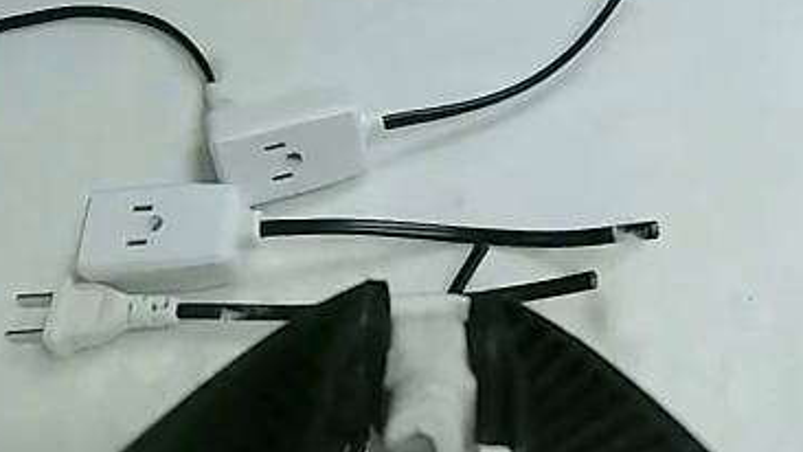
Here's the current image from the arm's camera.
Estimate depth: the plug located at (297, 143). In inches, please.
~12.8 in.

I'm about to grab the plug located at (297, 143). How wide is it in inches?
~1.3 in.

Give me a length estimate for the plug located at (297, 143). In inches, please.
~2.0 in.

